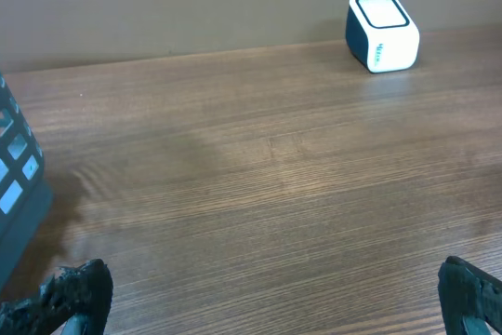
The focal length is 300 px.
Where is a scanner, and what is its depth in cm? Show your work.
Pixel: (382, 34)
Edge pixels: (345, 36), (419, 36)
Apparent span = 419 - 345 = 74 px
Actual span ≈ 12.3 cm
Depth = focal length * actual span / apparent span = 300 * 12.3 / 74 = 49.9 cm
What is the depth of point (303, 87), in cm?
45.6
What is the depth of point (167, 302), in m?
0.225
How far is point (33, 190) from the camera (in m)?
0.262
